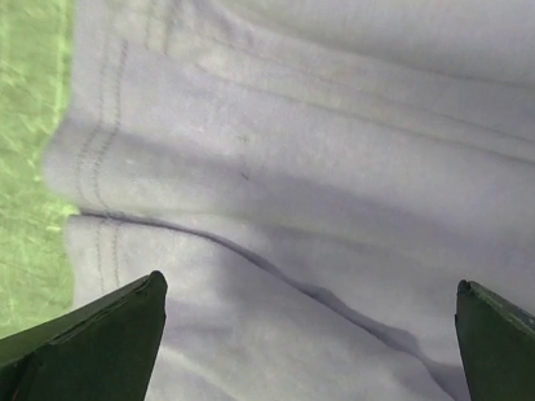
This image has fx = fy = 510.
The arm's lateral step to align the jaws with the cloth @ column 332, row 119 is 0.006 m to the right.
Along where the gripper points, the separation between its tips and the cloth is 0.054 m.
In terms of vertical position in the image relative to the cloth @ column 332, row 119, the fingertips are further down.
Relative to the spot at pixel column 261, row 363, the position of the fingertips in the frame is higher.
